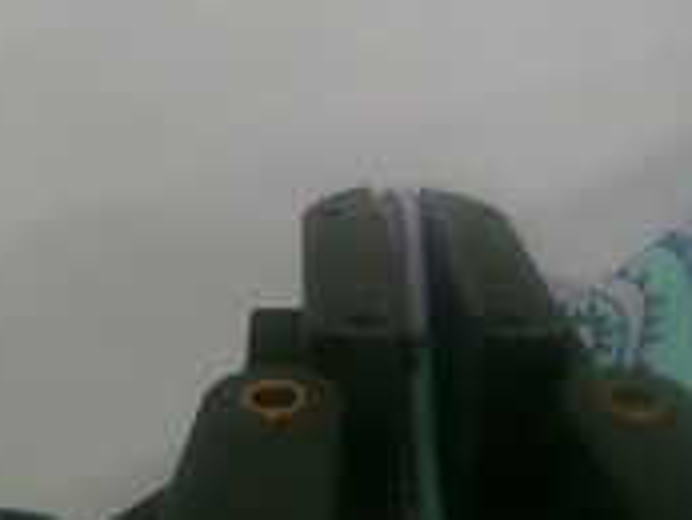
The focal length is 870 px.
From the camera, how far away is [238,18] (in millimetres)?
176

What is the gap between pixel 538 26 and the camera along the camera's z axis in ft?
0.627

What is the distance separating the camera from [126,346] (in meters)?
0.141

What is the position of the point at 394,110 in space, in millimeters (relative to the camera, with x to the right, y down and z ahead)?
(9, -30, 173)

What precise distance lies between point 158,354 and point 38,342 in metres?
0.019

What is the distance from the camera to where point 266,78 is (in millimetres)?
171

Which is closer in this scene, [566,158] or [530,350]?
[530,350]

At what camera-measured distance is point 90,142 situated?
15.7cm

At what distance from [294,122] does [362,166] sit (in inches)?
0.62

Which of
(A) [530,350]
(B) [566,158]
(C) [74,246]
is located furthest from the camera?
(B) [566,158]

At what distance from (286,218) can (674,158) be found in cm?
8.3

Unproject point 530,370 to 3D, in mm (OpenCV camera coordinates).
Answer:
(16, 10, 78)

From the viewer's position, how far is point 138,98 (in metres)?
0.163

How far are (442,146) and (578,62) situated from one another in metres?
0.041

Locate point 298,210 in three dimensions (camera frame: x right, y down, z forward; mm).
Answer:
(-9, -9, 159)

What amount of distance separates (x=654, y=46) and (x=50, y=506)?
15.6 centimetres

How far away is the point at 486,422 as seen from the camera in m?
0.079

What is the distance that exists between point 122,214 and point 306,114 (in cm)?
4.1

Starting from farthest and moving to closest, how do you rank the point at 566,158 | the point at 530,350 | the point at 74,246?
the point at 566,158, the point at 74,246, the point at 530,350

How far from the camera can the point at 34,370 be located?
0.136 metres

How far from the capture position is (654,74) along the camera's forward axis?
191mm

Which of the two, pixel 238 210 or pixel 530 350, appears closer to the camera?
pixel 530 350
